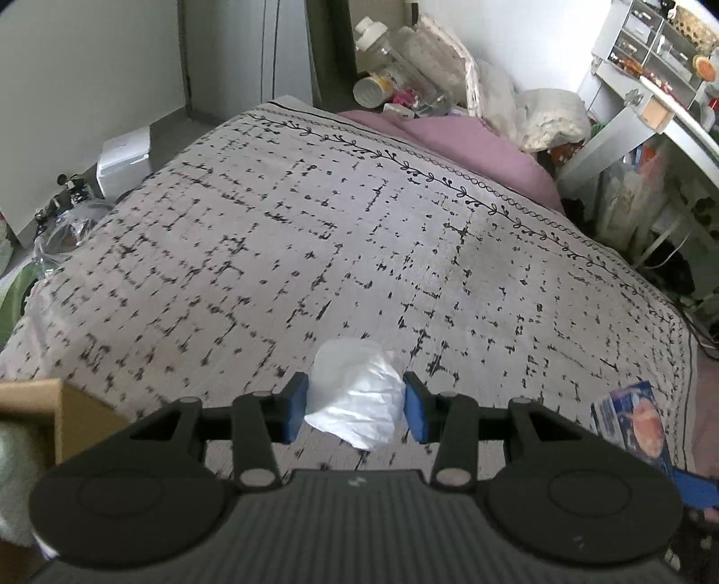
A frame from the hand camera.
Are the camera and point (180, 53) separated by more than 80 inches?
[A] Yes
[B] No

[B] No

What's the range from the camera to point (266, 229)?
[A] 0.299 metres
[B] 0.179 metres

[A] 0.299 metres

